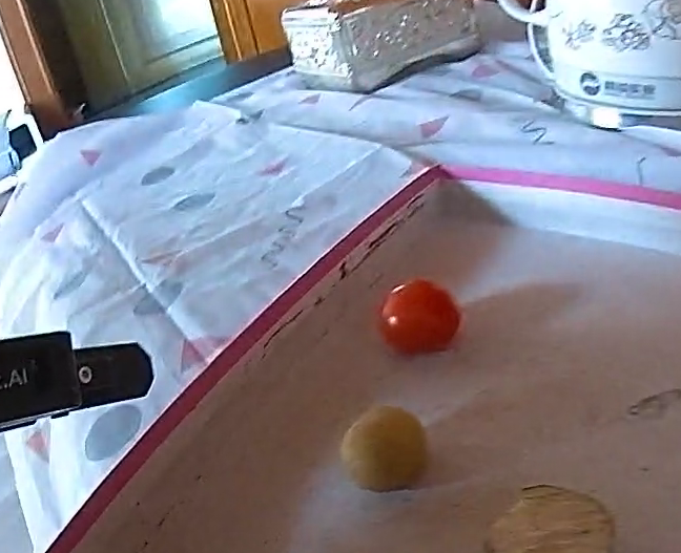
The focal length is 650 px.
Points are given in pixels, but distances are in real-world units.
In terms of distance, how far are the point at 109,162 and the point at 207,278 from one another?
35.5cm

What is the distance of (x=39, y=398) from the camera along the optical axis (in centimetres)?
14.1

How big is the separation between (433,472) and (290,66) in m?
0.705

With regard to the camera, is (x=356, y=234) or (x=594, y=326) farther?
(x=356, y=234)

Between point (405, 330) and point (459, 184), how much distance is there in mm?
121

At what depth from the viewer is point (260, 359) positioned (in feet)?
0.815

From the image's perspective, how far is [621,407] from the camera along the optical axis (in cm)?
20.4

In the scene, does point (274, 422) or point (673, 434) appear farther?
point (274, 422)

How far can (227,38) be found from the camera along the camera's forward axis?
8.773 ft

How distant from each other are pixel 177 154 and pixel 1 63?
2265 millimetres

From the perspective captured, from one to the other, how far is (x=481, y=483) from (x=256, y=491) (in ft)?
0.252

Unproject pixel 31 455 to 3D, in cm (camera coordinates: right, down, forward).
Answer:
(-16.6, 8.2, 30.6)

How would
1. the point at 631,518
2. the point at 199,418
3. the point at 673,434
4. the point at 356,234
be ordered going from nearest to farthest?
the point at 631,518 < the point at 673,434 < the point at 199,418 < the point at 356,234

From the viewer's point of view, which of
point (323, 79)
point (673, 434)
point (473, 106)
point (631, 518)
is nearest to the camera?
point (631, 518)

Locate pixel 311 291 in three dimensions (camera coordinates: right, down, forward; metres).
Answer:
(-0.012, 0.006, 0.272)

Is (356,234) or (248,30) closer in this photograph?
(356,234)

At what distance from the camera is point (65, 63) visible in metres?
3.668

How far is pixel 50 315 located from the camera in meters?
0.391

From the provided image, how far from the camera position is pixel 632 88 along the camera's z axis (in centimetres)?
41.5

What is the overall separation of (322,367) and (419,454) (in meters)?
0.077

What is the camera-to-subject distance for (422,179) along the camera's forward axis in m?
0.330

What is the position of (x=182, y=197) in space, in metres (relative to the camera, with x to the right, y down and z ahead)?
(-0.121, -0.065, 0.489)

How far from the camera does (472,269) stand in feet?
0.966
